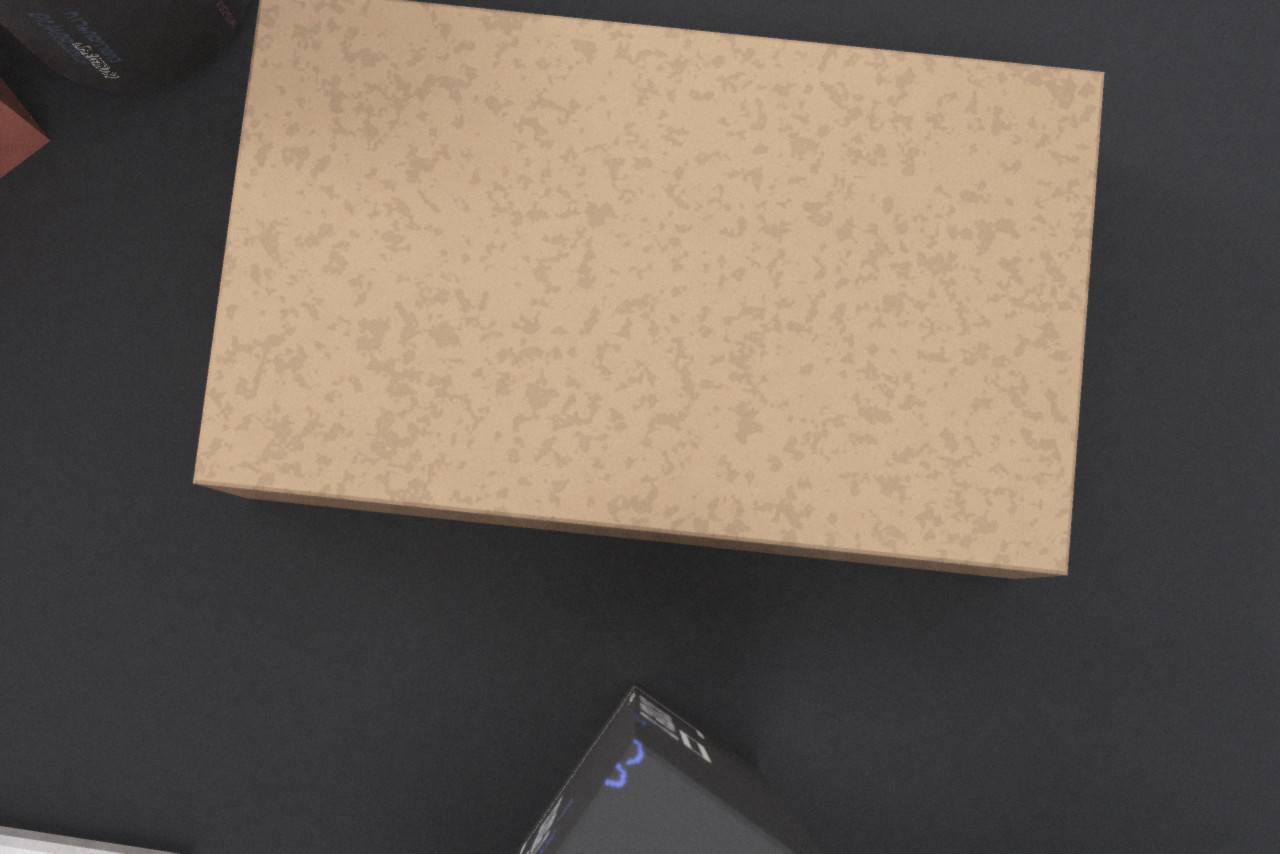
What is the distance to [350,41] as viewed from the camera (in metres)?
0.349

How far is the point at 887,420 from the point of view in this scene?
1.114ft

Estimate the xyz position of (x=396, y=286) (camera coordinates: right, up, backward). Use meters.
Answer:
(-0.053, 0.031, -0.342)

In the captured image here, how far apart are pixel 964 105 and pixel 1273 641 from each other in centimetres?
15.2

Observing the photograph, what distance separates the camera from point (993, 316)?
0.342 m

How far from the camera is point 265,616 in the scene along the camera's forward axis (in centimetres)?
38.2

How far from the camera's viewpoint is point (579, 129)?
1.137ft

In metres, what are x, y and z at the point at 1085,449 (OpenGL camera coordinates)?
(0.110, -0.006, -0.388)

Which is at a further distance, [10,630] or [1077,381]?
[10,630]

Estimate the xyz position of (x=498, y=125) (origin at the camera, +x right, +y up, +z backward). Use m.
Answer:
(-0.031, 0.067, -0.347)

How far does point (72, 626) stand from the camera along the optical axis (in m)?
0.382

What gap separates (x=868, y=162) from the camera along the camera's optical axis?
346 mm

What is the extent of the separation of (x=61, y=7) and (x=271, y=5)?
0.044m

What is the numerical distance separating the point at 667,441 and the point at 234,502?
0.116m

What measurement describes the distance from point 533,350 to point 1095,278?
0.148 metres

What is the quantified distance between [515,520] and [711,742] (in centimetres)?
6.6

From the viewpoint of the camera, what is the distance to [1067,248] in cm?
34.4

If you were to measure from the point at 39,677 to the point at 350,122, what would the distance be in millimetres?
155

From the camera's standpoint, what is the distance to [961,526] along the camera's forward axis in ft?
1.105

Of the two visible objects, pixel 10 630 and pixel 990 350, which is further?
pixel 10 630

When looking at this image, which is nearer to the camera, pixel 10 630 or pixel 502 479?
pixel 502 479
